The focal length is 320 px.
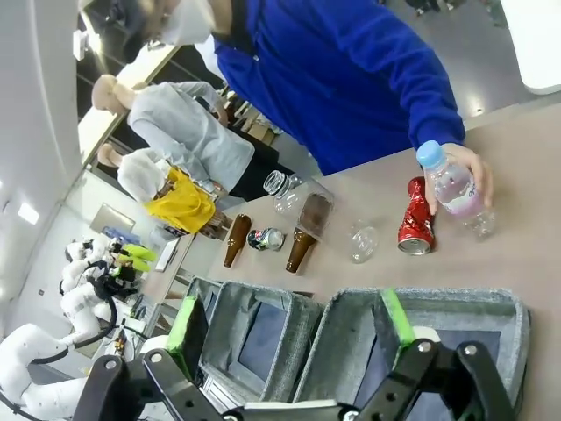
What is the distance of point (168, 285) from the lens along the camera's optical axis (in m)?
2.220

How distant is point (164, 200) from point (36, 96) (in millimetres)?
1963

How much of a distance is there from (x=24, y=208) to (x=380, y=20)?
480.6cm

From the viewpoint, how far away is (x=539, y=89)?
1.296ft

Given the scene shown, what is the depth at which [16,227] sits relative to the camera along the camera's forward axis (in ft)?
10.963

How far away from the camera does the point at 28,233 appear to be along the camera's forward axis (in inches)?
153.81

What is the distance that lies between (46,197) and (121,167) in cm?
305.2

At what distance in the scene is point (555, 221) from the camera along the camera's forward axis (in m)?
0.296

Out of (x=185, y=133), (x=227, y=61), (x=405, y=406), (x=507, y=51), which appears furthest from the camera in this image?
(x=507, y=51)

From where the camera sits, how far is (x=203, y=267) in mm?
2995

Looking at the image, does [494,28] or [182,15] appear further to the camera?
[494,28]

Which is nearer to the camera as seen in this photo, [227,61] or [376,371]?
[376,371]

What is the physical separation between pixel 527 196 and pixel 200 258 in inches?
114.02

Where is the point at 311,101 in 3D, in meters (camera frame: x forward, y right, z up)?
(0.673, 0.069, 0.258)

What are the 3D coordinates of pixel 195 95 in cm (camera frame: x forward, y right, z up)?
(162.4, -46.7, 67.5)

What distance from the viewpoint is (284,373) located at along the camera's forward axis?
485mm

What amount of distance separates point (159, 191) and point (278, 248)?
2094mm

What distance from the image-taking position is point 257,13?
1.870 ft

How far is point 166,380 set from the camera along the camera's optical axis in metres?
0.084

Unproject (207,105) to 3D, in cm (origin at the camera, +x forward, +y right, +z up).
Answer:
(168.6, -41.3, 63.0)

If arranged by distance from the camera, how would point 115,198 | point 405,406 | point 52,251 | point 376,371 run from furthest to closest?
point 115,198 → point 52,251 → point 376,371 → point 405,406

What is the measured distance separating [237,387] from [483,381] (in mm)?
592

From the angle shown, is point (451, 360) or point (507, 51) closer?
point (451, 360)
